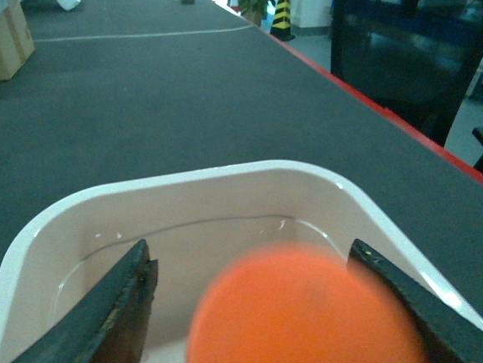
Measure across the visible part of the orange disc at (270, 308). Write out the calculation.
Real size: about 4.5 cm
Opposite edges: (197, 308), (403, 308)
Size in the image = 403 - 197 = 206 px
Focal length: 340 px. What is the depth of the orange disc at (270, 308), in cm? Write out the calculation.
Depth = focal length * real size / size in the image = 340 * 4.5 / 206 = 7.4 cm
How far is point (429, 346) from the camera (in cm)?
6.7
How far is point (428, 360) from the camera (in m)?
0.067
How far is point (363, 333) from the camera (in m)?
0.069
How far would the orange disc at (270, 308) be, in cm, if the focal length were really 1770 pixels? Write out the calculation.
Depth = focal length * real size / size in the image = 1770 * 4.5 / 206 = 38.7 cm
